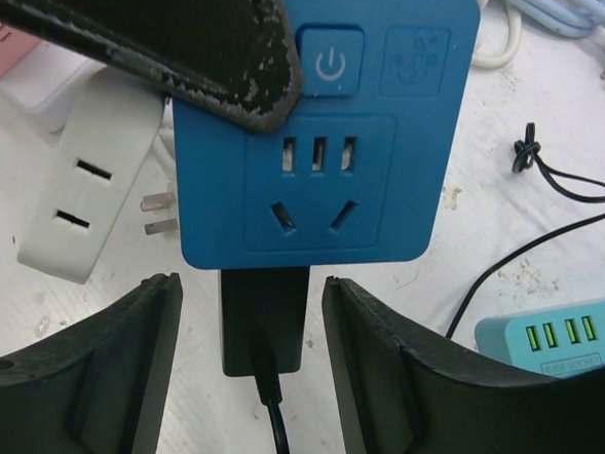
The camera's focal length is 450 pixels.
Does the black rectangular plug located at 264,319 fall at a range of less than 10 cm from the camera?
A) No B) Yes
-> A
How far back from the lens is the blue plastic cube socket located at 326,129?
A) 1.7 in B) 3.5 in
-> B
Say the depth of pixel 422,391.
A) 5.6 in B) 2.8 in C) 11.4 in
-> B
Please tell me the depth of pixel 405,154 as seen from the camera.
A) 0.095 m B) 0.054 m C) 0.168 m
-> A
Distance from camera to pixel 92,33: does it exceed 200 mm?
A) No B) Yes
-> A
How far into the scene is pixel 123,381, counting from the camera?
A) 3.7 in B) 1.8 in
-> A
